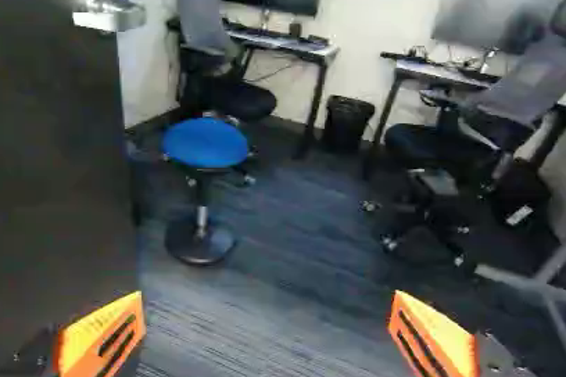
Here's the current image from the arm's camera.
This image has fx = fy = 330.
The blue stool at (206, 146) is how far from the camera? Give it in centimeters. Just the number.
121.6
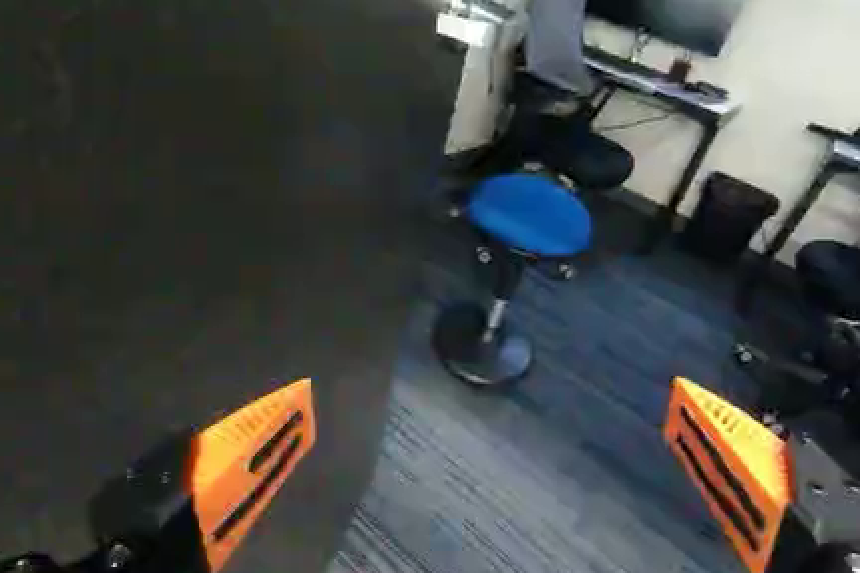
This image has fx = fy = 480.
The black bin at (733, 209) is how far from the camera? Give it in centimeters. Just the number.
240.1
